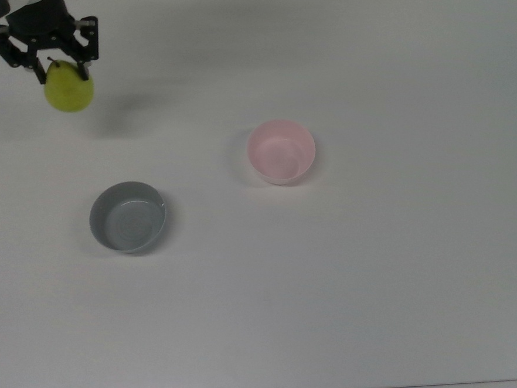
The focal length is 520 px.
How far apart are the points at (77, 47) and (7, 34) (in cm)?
9.1
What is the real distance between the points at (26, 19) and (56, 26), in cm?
3.8
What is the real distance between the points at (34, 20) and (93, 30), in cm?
8.0
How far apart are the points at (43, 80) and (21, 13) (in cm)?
15.9
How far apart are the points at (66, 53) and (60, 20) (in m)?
0.066
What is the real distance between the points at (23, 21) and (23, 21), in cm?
0.1
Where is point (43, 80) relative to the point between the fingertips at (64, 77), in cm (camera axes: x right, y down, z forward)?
-2.5, 0.7, -1.5
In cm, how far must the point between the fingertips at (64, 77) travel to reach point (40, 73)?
3.4
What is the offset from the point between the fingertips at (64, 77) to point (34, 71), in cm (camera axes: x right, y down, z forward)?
-2.6, -0.1, -3.8
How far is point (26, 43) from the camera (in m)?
0.701
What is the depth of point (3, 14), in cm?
59.3
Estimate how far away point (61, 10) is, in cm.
66.3
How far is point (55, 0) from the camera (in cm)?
64.7
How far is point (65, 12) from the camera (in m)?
0.674
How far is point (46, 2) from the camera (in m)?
0.633
